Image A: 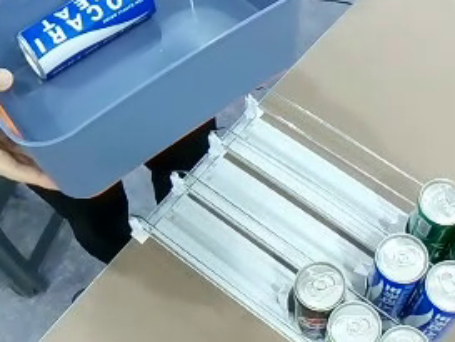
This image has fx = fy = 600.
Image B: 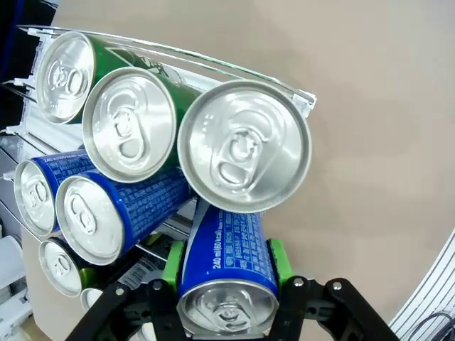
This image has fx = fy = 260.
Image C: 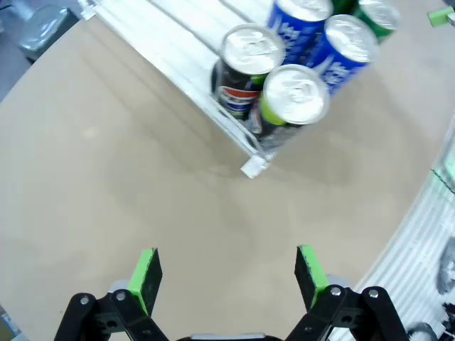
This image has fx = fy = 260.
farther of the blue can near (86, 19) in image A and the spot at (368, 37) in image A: The spot at (368, 37) in image A
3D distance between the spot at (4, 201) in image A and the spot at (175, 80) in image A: 44.1 in
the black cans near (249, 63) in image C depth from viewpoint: 7.5 in
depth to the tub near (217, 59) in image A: 19.0 in
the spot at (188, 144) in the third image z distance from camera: 12.1 in
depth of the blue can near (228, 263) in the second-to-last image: 4.1 in
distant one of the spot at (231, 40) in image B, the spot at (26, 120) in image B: The spot at (26, 120) in image B
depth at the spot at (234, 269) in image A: 27.8 in
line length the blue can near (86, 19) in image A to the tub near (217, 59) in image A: 5.7 in
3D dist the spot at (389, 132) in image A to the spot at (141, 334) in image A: 16.4 in
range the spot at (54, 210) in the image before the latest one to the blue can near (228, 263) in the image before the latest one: 4.1 in
